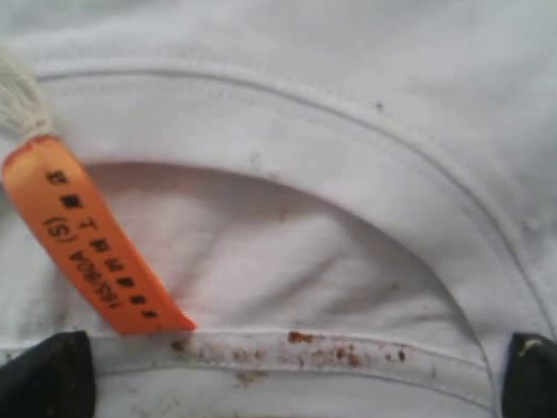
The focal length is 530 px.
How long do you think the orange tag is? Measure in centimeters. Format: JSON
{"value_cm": 4.6}
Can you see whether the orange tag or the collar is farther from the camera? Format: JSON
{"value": "collar"}
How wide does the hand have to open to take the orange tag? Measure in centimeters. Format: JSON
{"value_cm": 1.4}
